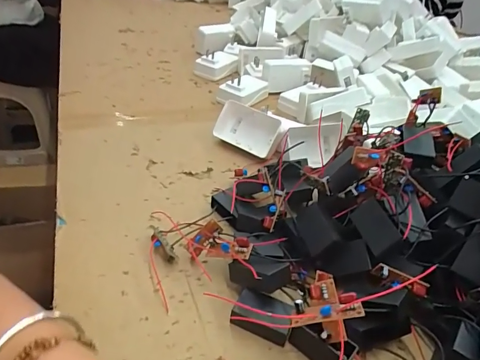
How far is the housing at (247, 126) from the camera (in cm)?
52.4
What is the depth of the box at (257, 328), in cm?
31.7
